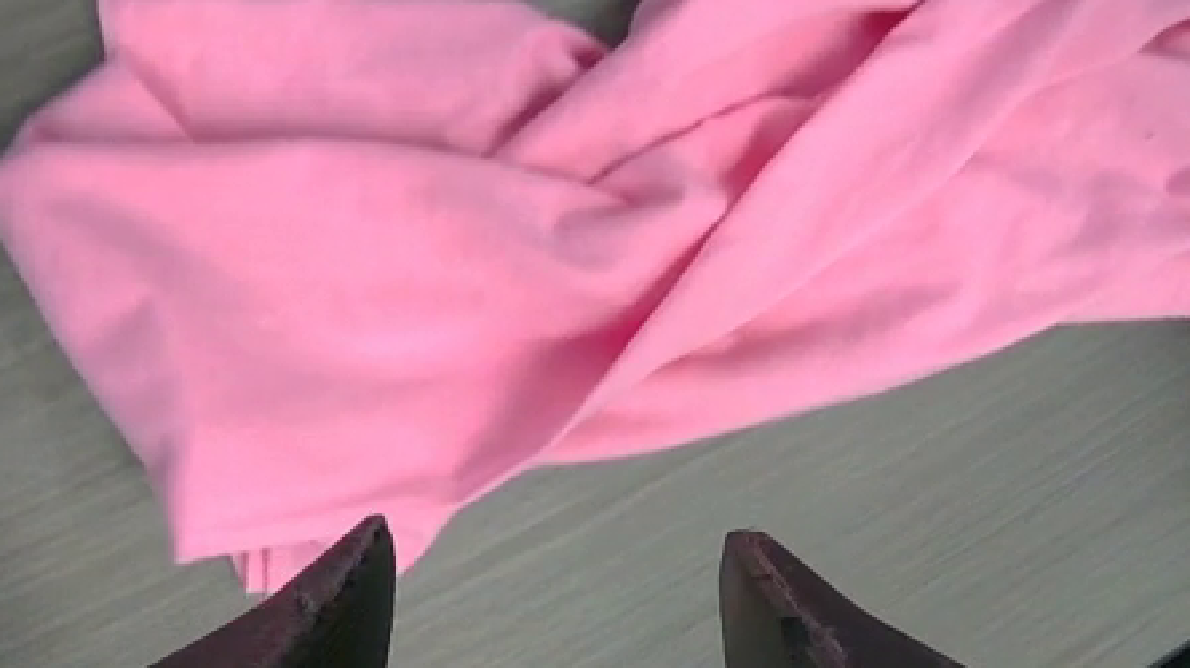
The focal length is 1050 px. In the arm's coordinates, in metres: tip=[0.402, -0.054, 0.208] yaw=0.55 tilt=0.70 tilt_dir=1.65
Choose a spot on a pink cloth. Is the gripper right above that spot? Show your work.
Pink cloth: at (1046, 52)
Going straight down, the gripper lands at: (357, 332)
Offset right in the image ~ 0.233 m
Offset up in the image ~ 0.084 m
Image right, in the arm's axes = (cos(yaw), sin(yaw)) = (cos(0.55), sin(0.55)) = (0.853, 0.523)
Image up, in the arm's axes = (-sin(yaw), cos(yaw)) = (-0.523, 0.853)
Move = offset right * image right + offset up * image up = 0.233 * (0.853, 0.523) + 0.084 * (-0.523, 0.853) = (0.155, 0.194) m
New position = tip + move = (0.402, -0.054) + (0.155, 0.194) = (0.557, 0.140) m
Distance to move = sqrt(0.155**2 + 0.194**2) = 0.248 m
Lined up (within 0.02 m)? 0.248 >= 0.02, so no
